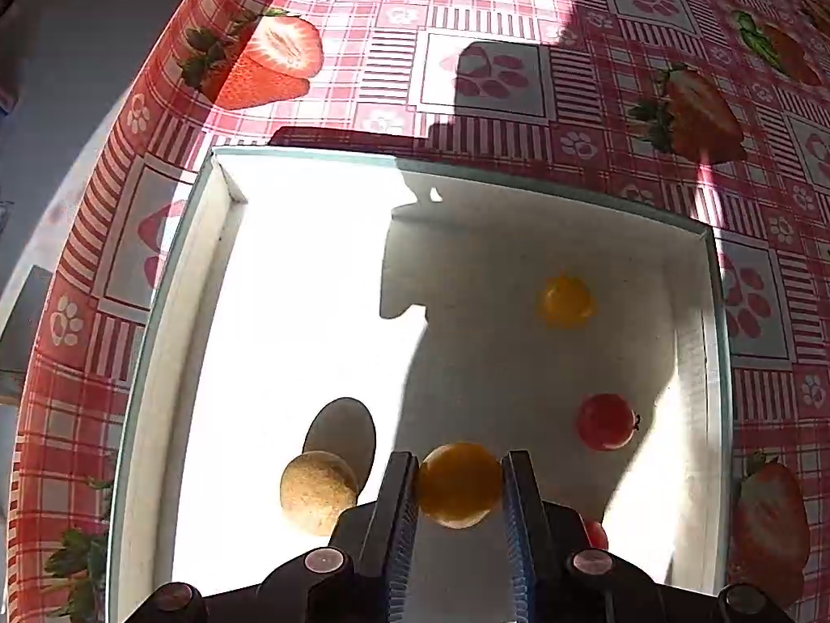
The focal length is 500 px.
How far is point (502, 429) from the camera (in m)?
0.182
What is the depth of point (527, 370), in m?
0.191
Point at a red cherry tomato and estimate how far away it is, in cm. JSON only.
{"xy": [606, 419], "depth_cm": 17.2}
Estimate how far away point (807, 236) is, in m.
0.240
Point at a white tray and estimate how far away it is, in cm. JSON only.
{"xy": [323, 277], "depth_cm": 19.2}
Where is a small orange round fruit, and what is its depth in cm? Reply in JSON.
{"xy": [457, 485], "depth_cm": 11.5}
